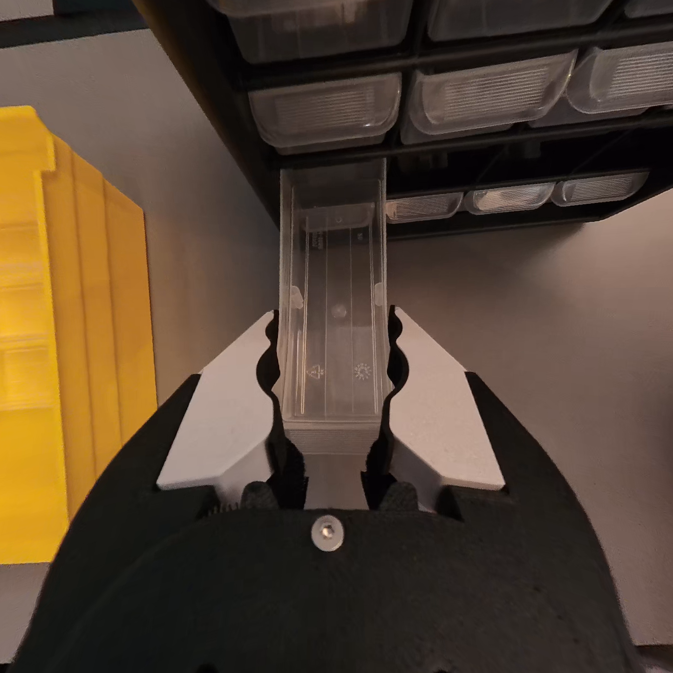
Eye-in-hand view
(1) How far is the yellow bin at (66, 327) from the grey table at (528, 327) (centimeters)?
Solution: 33.6cm
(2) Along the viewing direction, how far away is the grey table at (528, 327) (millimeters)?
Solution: 246mm
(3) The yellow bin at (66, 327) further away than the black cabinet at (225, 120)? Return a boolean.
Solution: True
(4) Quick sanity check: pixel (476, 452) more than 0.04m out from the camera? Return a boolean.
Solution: True
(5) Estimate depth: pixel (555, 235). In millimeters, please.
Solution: 245mm
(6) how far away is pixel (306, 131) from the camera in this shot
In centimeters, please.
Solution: 11.3cm
